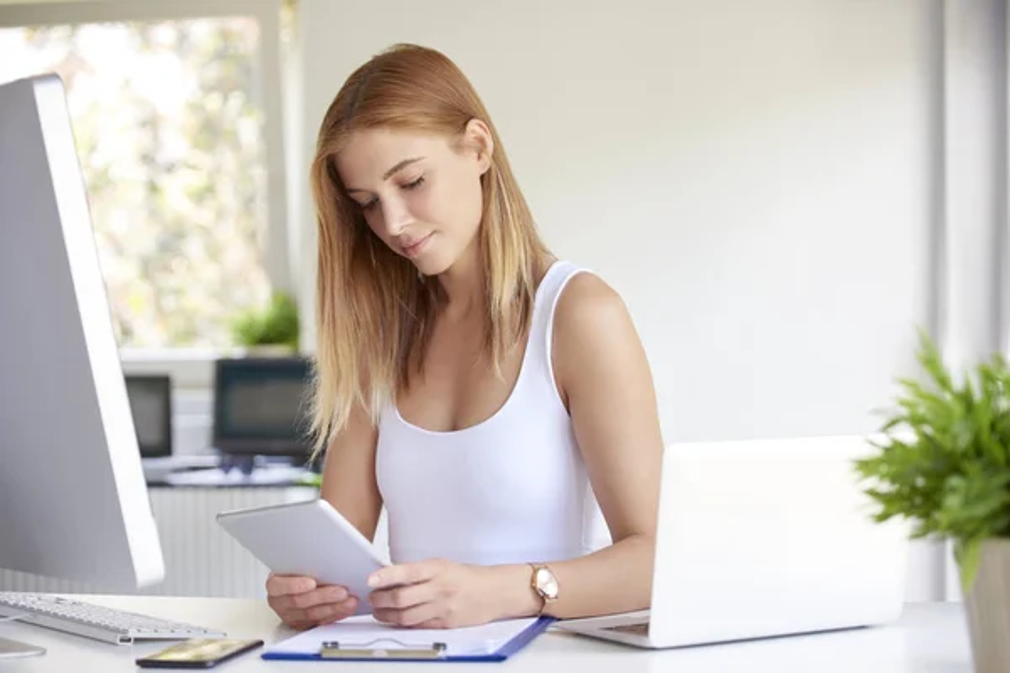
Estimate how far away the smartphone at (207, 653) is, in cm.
197.9
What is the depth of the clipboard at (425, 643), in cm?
198.3
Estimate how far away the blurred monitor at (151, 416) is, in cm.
493.7
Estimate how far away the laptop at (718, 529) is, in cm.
200.0
